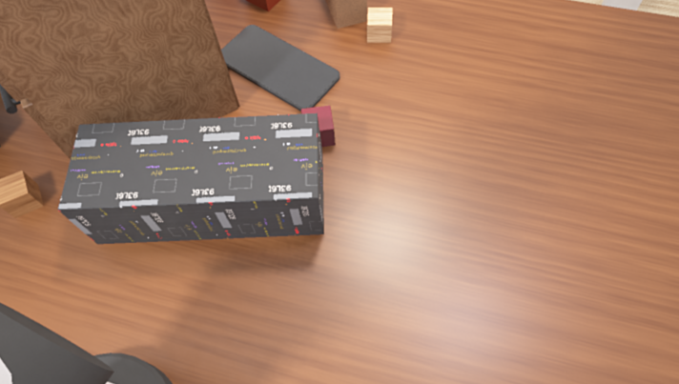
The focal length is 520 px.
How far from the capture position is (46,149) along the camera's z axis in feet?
2.072

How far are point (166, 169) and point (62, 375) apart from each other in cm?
24.7

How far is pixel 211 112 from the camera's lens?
62.9 centimetres

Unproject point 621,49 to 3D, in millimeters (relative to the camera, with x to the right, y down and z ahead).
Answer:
(360, -183, 670)

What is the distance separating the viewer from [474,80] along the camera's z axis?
0.655 metres

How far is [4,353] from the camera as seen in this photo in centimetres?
28.4

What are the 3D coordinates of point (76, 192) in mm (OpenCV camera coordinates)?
(-252, 0, 502)

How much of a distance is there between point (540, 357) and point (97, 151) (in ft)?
1.556

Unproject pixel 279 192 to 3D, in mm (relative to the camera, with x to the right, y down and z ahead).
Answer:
(-56, 0, 493)

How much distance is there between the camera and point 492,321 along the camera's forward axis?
1.679 feet

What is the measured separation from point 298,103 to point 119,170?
0.225 metres

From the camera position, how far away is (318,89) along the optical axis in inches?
25.52

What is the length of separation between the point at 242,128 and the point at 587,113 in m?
0.406

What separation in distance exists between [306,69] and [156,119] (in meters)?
0.194

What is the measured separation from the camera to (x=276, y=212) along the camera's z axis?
1.678 ft

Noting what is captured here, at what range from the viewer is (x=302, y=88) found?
65.0 centimetres

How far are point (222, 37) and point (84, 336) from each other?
41.0 cm

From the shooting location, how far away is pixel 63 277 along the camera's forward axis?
1.810ft
